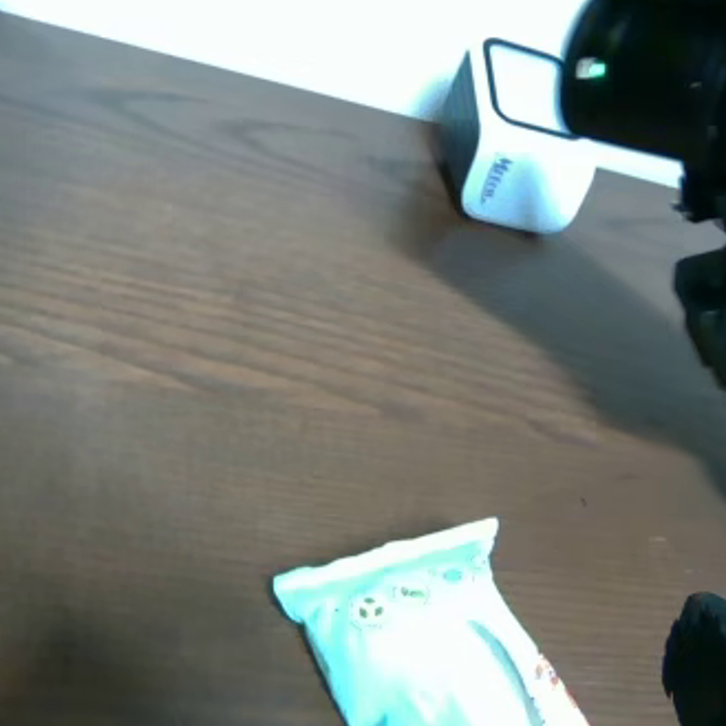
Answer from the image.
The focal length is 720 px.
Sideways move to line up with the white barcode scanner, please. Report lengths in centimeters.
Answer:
Probably 13.1 centimetres right.
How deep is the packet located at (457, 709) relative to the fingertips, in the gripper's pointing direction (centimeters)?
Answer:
7.2 centimetres more.
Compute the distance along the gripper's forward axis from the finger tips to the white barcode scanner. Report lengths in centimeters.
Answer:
Close to 40.8 centimetres.
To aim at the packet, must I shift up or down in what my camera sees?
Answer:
Down, in its own frame.
